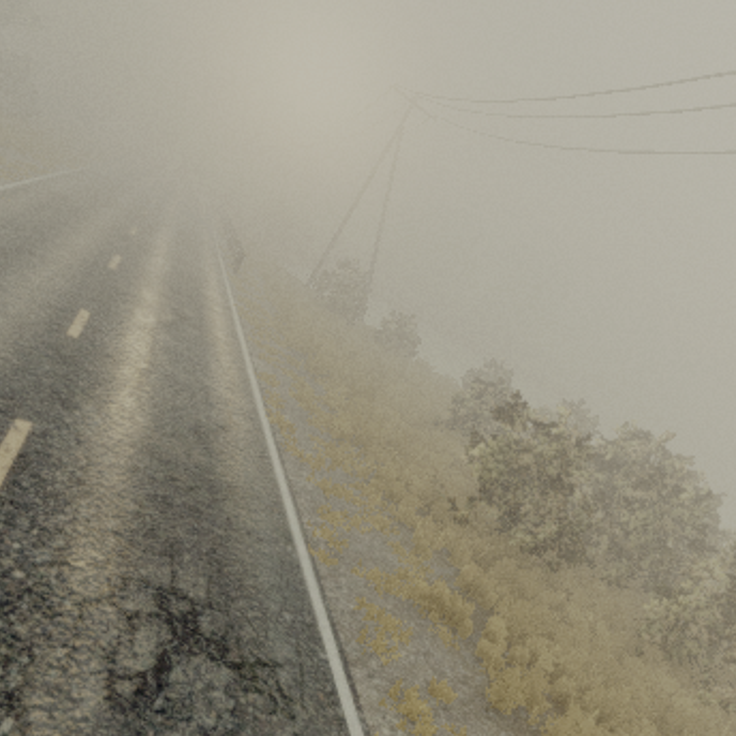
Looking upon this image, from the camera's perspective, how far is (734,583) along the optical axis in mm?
11598

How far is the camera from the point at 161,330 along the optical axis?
52.3 ft

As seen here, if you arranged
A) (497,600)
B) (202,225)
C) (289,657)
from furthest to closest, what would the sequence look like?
(202,225)
(497,600)
(289,657)

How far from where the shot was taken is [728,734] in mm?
9581

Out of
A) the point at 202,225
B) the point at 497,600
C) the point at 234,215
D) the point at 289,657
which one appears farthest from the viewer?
the point at 234,215

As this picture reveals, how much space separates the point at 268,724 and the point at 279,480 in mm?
5672

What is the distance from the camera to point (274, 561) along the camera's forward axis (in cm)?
853

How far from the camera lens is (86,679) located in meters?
5.27

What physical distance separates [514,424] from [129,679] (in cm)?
972

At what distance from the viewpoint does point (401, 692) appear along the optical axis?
742 centimetres

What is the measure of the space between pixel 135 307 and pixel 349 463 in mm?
6395

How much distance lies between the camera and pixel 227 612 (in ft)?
22.9

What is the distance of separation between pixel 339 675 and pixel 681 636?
310 inches

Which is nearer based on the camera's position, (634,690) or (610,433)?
(634,690)

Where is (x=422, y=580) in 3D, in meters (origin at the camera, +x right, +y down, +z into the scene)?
(0.86, 3.31, 10.25)

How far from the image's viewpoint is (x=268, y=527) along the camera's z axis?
936 cm

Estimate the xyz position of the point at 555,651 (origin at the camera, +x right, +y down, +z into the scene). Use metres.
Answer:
(2.90, 4.40, 9.93)

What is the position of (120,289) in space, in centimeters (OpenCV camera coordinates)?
(-582, -175, 1754)

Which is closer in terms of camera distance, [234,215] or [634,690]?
[634,690]

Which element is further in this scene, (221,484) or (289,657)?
(221,484)
